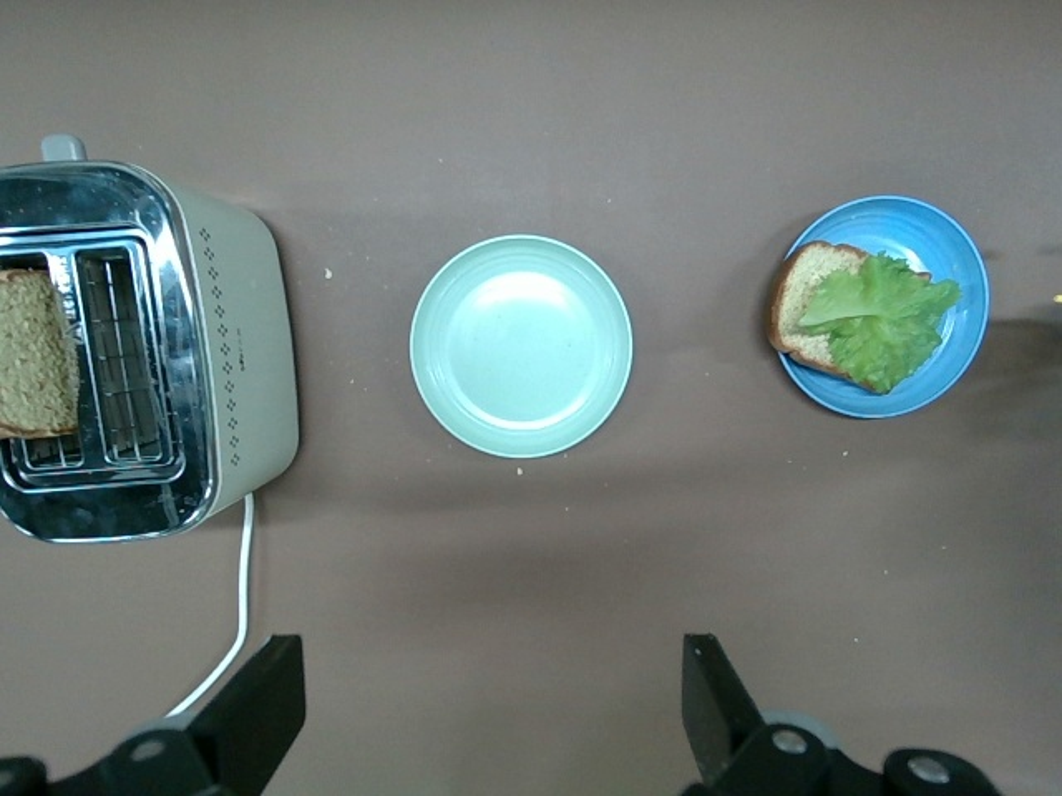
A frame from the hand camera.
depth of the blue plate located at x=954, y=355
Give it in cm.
58.1
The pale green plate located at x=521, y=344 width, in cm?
19.8
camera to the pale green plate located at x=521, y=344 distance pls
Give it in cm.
58.7
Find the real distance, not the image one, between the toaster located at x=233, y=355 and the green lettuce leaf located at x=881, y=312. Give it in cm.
51.6
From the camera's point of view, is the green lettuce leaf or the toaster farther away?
green lettuce leaf
